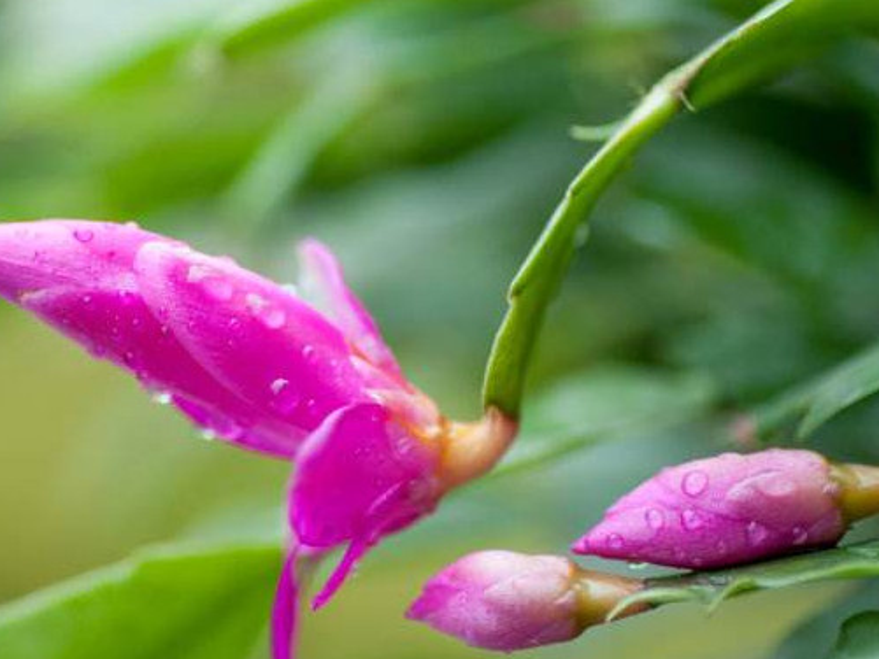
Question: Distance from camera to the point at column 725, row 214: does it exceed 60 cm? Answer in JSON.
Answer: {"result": false}

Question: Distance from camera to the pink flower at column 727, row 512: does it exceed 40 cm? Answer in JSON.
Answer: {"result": false}

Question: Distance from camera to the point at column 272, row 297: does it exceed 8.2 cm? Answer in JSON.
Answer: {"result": true}

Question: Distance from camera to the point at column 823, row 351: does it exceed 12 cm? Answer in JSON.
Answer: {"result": true}

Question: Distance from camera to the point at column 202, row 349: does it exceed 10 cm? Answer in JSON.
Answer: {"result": true}

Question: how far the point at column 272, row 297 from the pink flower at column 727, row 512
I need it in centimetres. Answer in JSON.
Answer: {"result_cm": 4.1}

